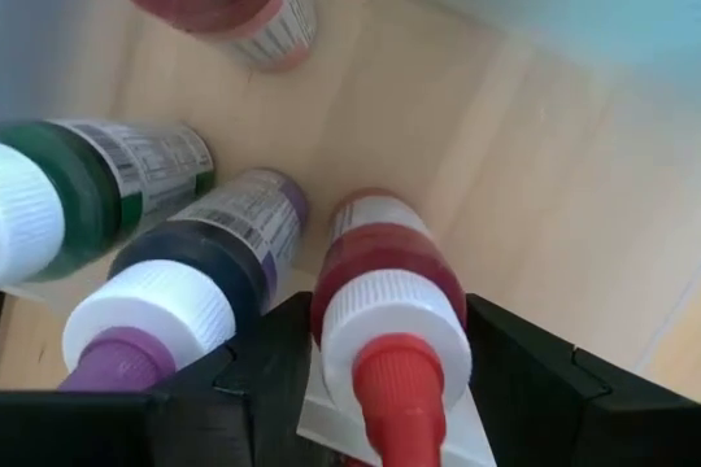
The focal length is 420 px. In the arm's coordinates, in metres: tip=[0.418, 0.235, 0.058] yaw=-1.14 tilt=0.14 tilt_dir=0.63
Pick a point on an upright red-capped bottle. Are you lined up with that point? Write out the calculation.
Upright red-capped bottle: at (388, 305)
Going straight down, the gripper lands at: (384, 311)
Offset right in the picture ≈ -0.001 m
Offset up in the picture ≈ 0.016 m
Picture right, in the arm's axes = (cos(yaw), sin(yaw)) = (cos(-1.14), sin(-1.14)) = (0.418, -0.909)
Picture up, in the arm's axes = (-sin(yaw), cos(yaw)) = (0.909, 0.418)
Move = offset right × picture right + offset up × picture up = -0.001 × (0.418, -0.909) + 0.016 × (0.909, 0.418) = (0.014, 0.008) m
New position = tip + move = (0.418, 0.235) + (0.014, 0.008) = (0.432, 0.243) m
Length of the move = √(0.014² + 0.008²) = 0.016 m
Lined up (within 0.02 m)? 0.016 < 0.02, so yes
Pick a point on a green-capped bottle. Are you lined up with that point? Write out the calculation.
Green-capped bottle: at (49, 195)
Going straight down, the gripper lands at: (384, 311)
Offset right in the picture ≈ -0.064 m
Offset up in the picture ≈ 0.033 m
Picture right, in the arm's axes = (cos(yaw), sin(yaw)) = (cos(-1.14), sin(-1.14)) = (0.418, -0.909)
Picture up, in the arm's axes = (-sin(yaw), cos(yaw)) = (0.909, 0.418)
Move = offset right × picture right + offset up × picture up = -0.064 × (0.418, -0.909) + 0.033 × (0.909, 0.418) = (0.003, 0.072) m
New position = tip + move = (0.418, 0.235) + (0.003, 0.072) = (0.421, 0.307) m
Length of the move = √(0.003² + 0.072²) = 0.072 m
Lined up (within 0.02 m)? 0.072 ≥ 0.02, so no
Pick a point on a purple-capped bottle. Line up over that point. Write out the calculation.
Purple-capped bottle: at (192, 280)
Going straight down, the gripper lands at: (384, 311)
Offset right in the picture ≈ -0.037 m
Offset up in the picture ≈ 0.018 m
Picture right, in the arm's axes = (cos(yaw), sin(yaw)) = (cos(-1.14), sin(-1.14)) = (0.418, -0.909)
Picture up, in the arm's axes = (-sin(yaw), cos(yaw)) = (0.909, 0.418)
Move = offset right × picture right + offset up × picture up = -0.037 × (0.418, -0.909) + 0.018 × (0.909, 0.418) = (0.001, 0.041) m
New position = tip + move = (0.418, 0.235) + (0.001, 0.041) = (0.419, 0.276) m
Length of the move = √(0.001² + 0.041²) = 0.041 m
Lined up already (within 0.02 m)? 0.041 ≥ 0.02, so no
